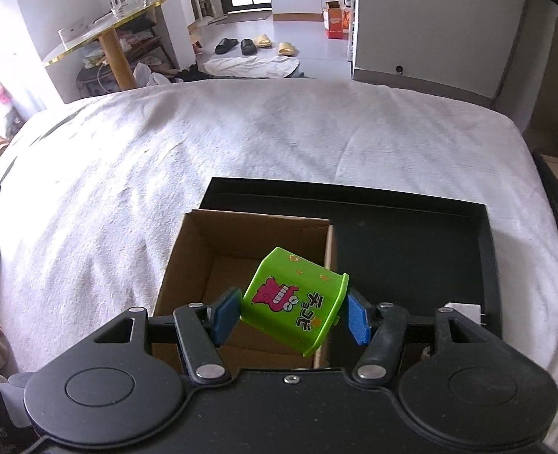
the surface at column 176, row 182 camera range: 434 millimetres
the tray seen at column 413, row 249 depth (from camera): 319 millimetres
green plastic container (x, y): column 295, row 301
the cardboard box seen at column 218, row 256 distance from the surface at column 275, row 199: 115 millimetres
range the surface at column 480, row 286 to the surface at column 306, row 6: 2579 millimetres
